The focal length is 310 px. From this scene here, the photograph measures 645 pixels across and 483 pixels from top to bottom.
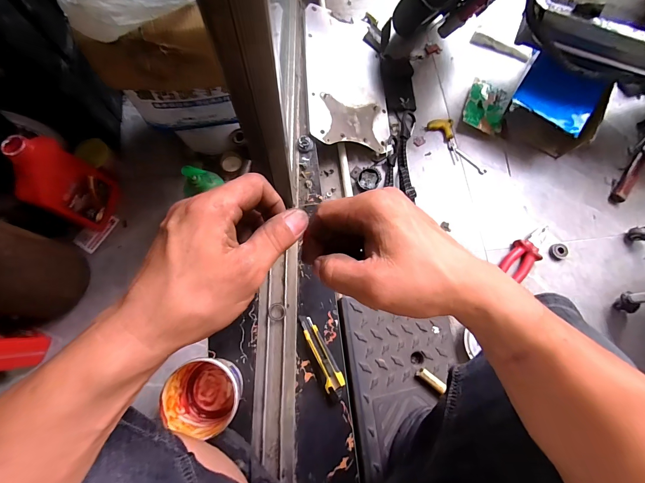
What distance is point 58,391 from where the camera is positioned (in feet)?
0.527

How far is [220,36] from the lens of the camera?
11.28 inches

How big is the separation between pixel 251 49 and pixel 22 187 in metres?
0.466

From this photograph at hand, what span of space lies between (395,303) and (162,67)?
416 mm

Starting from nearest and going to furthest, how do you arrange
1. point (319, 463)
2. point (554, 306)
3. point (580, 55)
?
point (554, 306) → point (319, 463) → point (580, 55)

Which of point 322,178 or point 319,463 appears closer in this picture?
point 319,463

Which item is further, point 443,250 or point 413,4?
point 413,4

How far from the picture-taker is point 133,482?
0.777 ft

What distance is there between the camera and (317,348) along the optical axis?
0.617 meters

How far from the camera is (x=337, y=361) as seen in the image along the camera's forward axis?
2.042 feet

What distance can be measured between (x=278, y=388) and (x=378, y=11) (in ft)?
3.568

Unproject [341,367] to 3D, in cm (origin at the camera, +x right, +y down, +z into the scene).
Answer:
(3.8, 24.8, 62.0)

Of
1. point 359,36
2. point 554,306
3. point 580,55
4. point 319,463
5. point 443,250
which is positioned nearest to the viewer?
point 443,250

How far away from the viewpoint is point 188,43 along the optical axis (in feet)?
1.252

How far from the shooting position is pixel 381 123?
836 millimetres

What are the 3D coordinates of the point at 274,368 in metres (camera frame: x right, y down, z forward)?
(-0.092, 0.247, 0.614)

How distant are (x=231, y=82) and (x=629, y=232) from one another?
0.993 metres

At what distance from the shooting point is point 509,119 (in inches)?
34.11

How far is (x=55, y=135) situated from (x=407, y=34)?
890 millimetres

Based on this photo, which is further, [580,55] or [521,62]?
[521,62]

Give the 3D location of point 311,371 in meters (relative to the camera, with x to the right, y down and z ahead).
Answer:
(-0.022, 0.254, 0.617)

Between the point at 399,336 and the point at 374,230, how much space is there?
1.689ft

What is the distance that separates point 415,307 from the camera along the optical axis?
20.5cm
